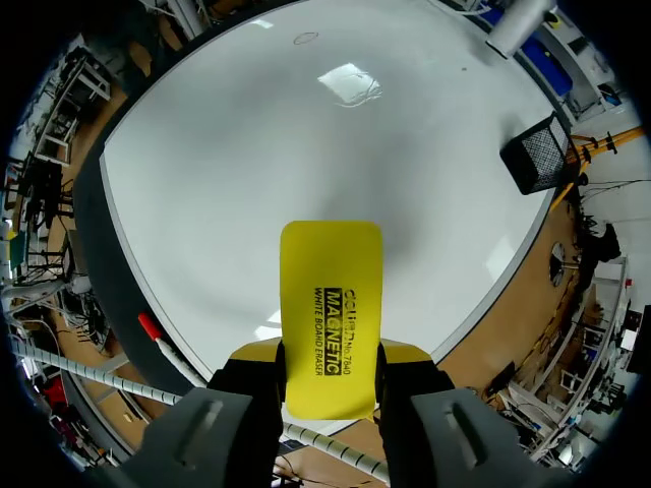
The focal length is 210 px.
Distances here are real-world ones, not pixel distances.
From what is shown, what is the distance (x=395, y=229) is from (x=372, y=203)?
32 mm

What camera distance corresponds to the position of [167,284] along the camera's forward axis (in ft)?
0.619

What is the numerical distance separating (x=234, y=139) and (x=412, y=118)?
0.198 metres

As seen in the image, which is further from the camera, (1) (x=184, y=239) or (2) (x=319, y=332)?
(1) (x=184, y=239)

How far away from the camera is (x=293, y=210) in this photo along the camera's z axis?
0.194 m

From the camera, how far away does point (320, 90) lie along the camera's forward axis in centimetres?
19.5

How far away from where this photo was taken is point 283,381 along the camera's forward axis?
0.080m

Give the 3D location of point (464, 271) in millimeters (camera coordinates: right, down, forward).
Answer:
(144, 25, 199)

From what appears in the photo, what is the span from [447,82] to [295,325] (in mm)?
340

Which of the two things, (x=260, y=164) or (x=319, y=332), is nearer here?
(x=319, y=332)

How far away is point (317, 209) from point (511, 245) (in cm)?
24.4

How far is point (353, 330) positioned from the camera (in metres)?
0.089

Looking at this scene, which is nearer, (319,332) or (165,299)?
(319,332)

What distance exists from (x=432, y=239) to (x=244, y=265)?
0.186m

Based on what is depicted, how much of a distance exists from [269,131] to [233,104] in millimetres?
71

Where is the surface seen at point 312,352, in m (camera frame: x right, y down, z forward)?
(-0.008, 0.046, 0.087)

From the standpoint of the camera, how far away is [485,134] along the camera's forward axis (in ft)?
0.657

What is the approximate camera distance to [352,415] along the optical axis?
83mm

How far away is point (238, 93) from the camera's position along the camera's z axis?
0.192 metres

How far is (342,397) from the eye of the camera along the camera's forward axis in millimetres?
85

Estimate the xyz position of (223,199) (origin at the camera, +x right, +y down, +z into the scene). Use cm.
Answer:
(-10.8, -4.9, 19.2)
